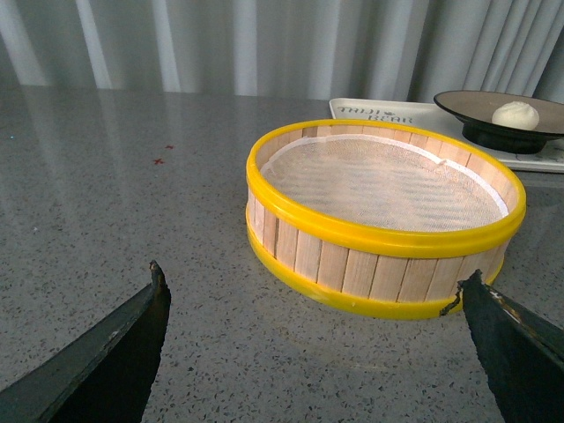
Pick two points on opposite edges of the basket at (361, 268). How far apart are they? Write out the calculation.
Actual size ~ 18.1 cm
Edges: (248, 194), (507, 244)
Size in the image = sqrt((507 - 248)**2 + (244 - 194)**2) = 264 px
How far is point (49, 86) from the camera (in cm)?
72.6
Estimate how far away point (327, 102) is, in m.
0.722
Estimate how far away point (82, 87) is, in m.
0.742
